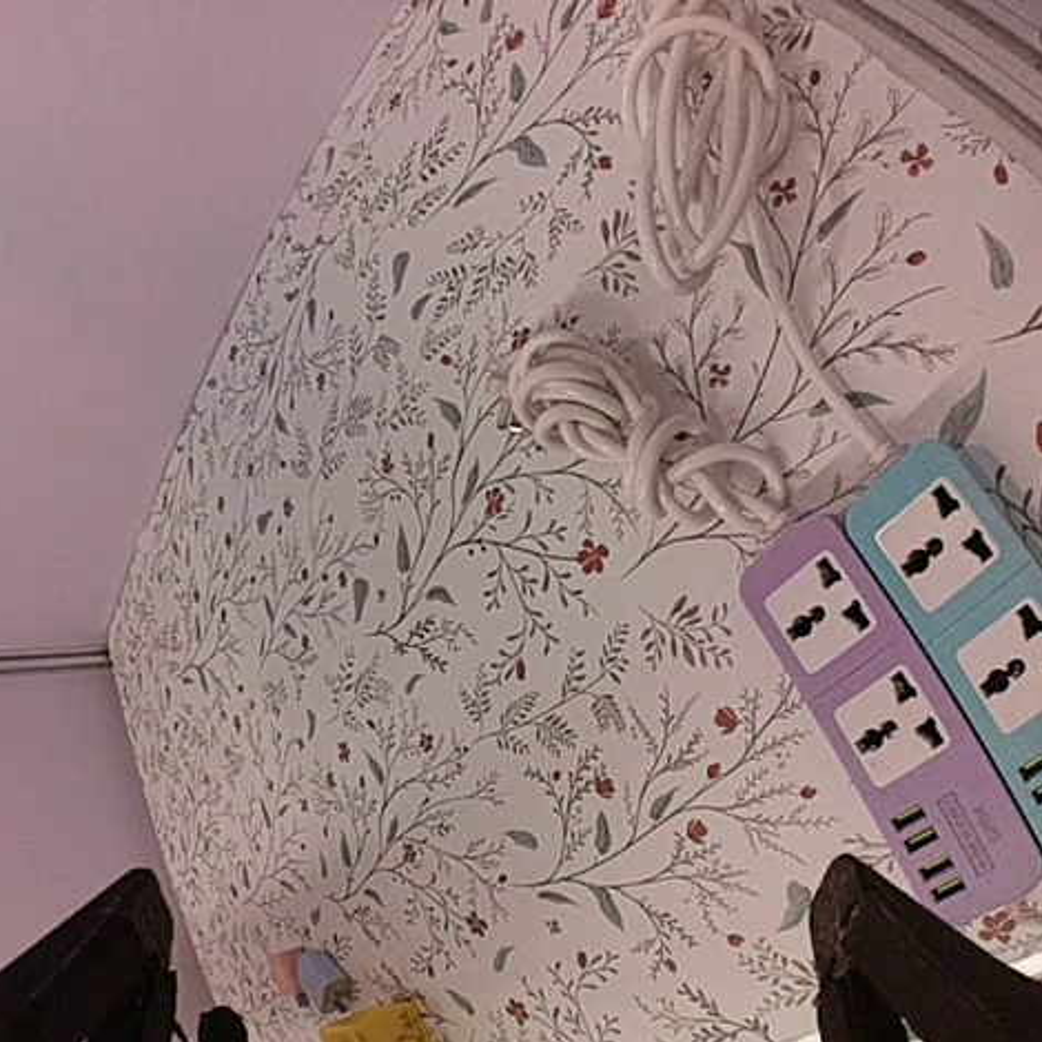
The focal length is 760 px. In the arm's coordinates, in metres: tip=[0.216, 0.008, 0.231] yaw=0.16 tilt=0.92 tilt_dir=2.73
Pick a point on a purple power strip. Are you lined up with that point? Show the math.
Purple power strip: pixel (910, 752)
Where the gripper would land if lowered vertically: (915, 679)
Offset right in the picture ≈ 0.000 m
Offset up in the picture ≈ -0.026 m
Picture right, in the arm's axes = (cos(yaw), sin(yaw)) = (cos(0.16), sin(0.16)) = (0.987, 0.159)
Picture up, in the arm's axes = (-sin(yaw), cos(yaw)) = (-0.159, 0.987)
Move = offset right × picture right + offset up × picture up = 0.000 × (0.987, 0.159) + (-0.026) × (-0.159, 0.987) = (0.004, -0.026) m
Goal = tip + move = (0.216, 0.008) + (0.004, -0.026) = (0.220, -0.018) m
Distance to move = √(0.004² + (-0.026)²) = 0.026 m
Lined up (within 0.02 m)? 0.026 ≥ 0.02, so no
